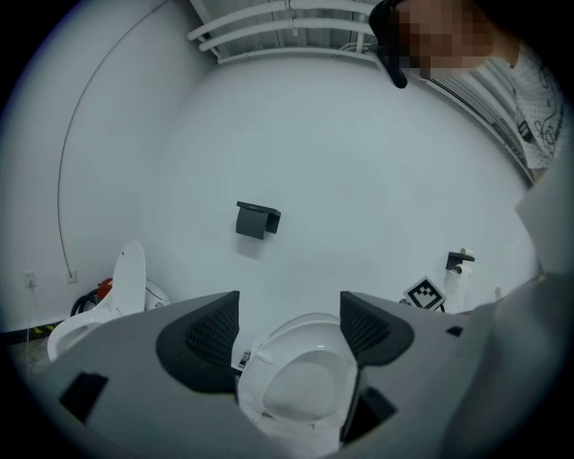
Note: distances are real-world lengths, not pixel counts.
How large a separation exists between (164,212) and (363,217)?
1.18 metres

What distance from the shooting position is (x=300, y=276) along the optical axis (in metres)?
0.59

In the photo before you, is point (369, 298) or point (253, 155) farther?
point (253, 155)

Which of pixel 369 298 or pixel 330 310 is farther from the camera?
pixel 330 310

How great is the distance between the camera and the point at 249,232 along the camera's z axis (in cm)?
53.0

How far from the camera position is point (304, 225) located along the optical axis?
0.60m

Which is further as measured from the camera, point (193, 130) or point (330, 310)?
point (193, 130)

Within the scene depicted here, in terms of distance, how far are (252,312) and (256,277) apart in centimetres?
19.4

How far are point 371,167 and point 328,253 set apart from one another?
469 mm

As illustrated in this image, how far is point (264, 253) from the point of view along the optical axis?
61.5 cm

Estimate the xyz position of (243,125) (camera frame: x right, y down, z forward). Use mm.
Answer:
(-267, -619, 674)

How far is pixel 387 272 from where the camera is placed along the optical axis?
1.754 ft

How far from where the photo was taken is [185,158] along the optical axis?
722 mm

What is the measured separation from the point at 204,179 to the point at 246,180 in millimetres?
272

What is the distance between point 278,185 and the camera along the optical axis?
62.2 centimetres

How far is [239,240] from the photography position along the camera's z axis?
0.63 metres

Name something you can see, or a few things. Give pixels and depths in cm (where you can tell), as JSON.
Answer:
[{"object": "dark paper holder", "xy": [257, 220], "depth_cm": 52.0}, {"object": "seat ring", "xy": [300, 385]}]

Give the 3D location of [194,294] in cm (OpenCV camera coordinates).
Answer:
(-55.3, 39.2, 65.7)
